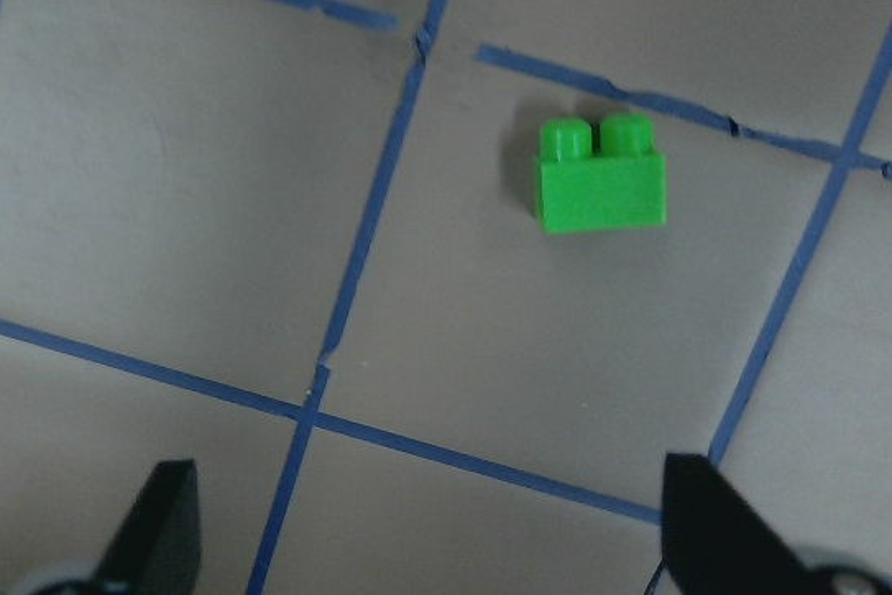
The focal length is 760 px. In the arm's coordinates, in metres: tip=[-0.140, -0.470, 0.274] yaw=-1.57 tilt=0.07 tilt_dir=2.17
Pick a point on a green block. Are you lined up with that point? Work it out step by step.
Green block: at (600, 176)
Going straight down, the gripper lands at: (419, 226)
Offset right in the image ≈ 0.094 m
Offset up in the image ≈ 0.032 m
Image right, in the arm's axes = (cos(yaw), sin(yaw)) = (cos(-1.57), sin(-1.57)) = (0.001, -1.000)
Image up, in the arm's axes = (-sin(yaw), cos(yaw)) = (1.000, 0.001)
Move = offset right × image right + offset up × image up = 0.094 × (0.001, -1.000) + 0.032 × (1.000, 0.001) = (0.032, -0.094) m
Target = tip + move = (-0.140, -0.470) + (0.032, -0.094) = (-0.108, -0.564) m
Length of the move = √(0.032² + (-0.094)²) = 0.099 m
Lined up (within 0.02 m)? 0.099 ≥ 0.02, so no
